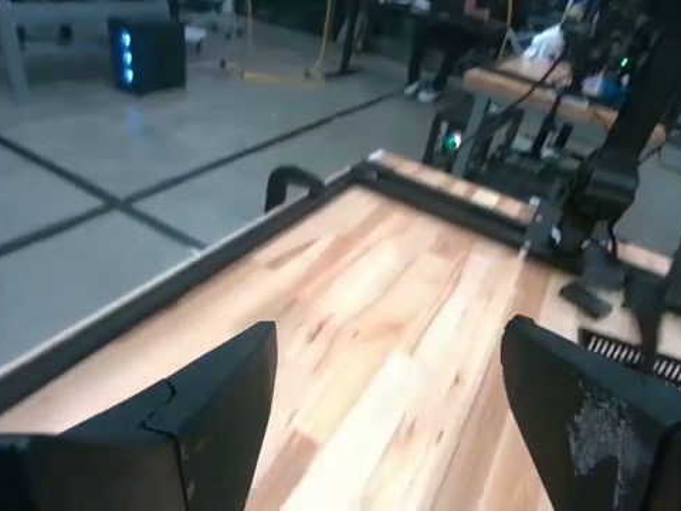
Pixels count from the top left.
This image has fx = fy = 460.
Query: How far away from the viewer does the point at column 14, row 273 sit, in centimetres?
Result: 170.5 centimetres from the camera.
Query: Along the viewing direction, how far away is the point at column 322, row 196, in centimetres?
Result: It's 75.9 centimetres away.
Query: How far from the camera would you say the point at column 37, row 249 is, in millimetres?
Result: Roughly 1840 millimetres from the viewpoint.
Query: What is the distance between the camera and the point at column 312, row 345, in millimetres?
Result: Looks like 497 millimetres.
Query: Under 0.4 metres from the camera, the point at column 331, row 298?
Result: no
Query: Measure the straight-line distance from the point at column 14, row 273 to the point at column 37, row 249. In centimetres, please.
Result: Close to 16.3 centimetres.
